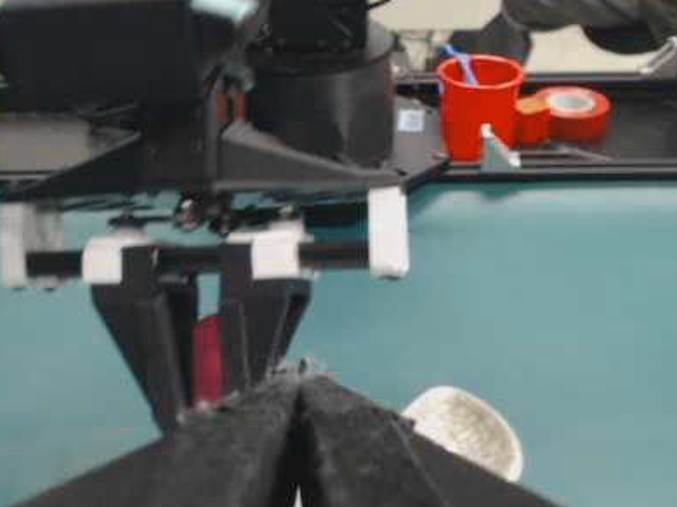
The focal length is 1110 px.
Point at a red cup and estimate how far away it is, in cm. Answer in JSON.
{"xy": [471, 106], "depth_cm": 78.6}
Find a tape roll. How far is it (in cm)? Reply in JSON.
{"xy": [578, 110], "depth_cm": 82.6}
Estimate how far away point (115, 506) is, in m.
0.073
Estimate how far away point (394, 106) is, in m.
0.760
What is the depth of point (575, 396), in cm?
57.0
